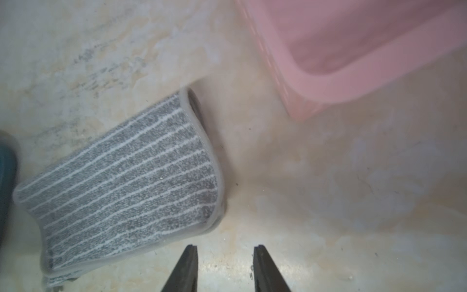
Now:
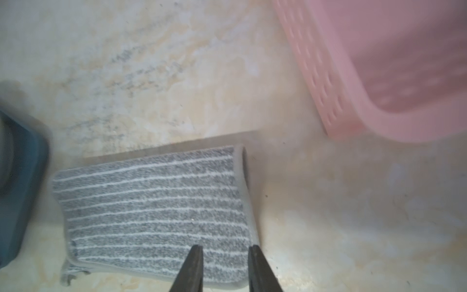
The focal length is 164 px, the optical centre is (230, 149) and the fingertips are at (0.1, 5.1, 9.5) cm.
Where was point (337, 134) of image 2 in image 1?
[297, 113]
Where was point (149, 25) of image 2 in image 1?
[109, 21]
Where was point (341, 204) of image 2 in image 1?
[309, 184]
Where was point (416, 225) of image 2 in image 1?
[379, 197]
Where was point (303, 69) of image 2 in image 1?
[261, 51]
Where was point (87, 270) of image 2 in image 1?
[71, 277]
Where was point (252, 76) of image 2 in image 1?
[214, 64]
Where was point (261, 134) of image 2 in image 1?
[227, 122]
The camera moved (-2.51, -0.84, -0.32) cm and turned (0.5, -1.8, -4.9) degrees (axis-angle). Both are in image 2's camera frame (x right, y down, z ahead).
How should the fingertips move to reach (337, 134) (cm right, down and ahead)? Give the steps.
Match in image 1: (297, 113)
Lens distortion: small
Without the rotation = (297, 113) rotated by (-0.5, 1.8, 4.9) degrees = (306, 120)
Parallax in x = 306 - 337 = -31 px
Pixels from centre = 306 - 230 = 76 px
Depth = (focal length * move right - pixels from centre * move ahead) / parallax = (164 * (-2.51) - 76 * (-0.32)) / (-31) = (-411.64 - (-24.32)) / (-31) = -387.32 / (-31) = 12.5 cm
Right of the camera = (x - centre x) * depth / focal length = (337 - 230) * 12.5 / 164 = 8.2 cm
Down from the camera = (y - centre y) * depth / focal length = (134 - 149) * 12.5 / 164 = -1.1 cm
Offset = (right, down, depth) - fingertips = (8.2, -1.1, 12.5) - (0.1, 5.1, 9.5) = (8.1, -6.2, 3.0) cm
Between the fingers? no
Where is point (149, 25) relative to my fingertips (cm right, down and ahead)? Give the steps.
Match in image 1: (109, 21)
Lens distortion: small
Without the rotation = (109, 21) rotated by (-0.5, 1.8, 4.9) degrees = (128, 17)
Parallax in x = 128 - 149 = -21 px
Pixels from centre = 128 - 230 = -102 px
Depth = (focal length * move right - pixels from centre * move ahead) / parallax = (164 * (-2.51) - (-102) * (-0.32)) / (-21) = (-411.64 - 32.64) / (-21) = -444.28 / (-21) = 21.2 cm
Right of the camera: about -10.5 cm
Down from the camera: about -15.1 cm
Offset = (right, down, depth) - fingertips = (-10.5, -15.1, 21.2) - (0.1, 5.1, 9.5) = (-10.6, -20.2, 11.7) cm
Between the fingers? no
